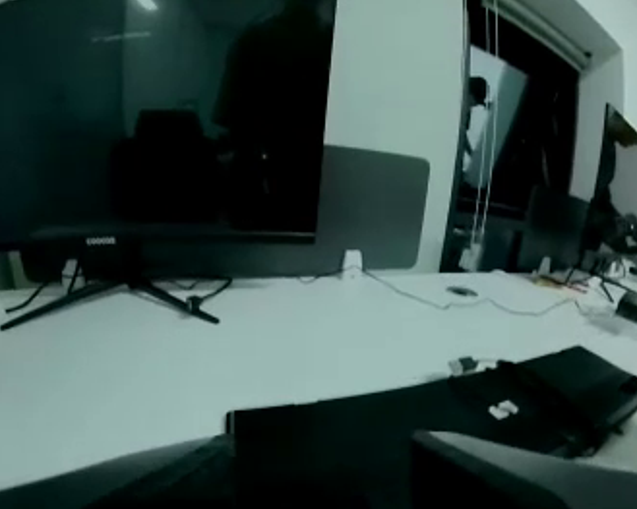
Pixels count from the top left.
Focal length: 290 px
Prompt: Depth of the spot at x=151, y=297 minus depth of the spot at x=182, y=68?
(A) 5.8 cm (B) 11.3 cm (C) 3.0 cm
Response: (B) 11.3 cm

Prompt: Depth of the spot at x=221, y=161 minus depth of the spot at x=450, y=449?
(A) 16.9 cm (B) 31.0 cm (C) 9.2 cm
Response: (B) 31.0 cm

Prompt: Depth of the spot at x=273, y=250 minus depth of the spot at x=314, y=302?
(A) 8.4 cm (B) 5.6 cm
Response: (A) 8.4 cm

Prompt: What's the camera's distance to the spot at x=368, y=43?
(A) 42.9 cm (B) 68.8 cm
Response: (B) 68.8 cm

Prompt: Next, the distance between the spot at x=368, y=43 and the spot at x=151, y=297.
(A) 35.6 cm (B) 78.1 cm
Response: (B) 78.1 cm

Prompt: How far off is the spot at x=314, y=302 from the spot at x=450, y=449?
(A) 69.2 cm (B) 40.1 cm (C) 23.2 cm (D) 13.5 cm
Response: (B) 40.1 cm

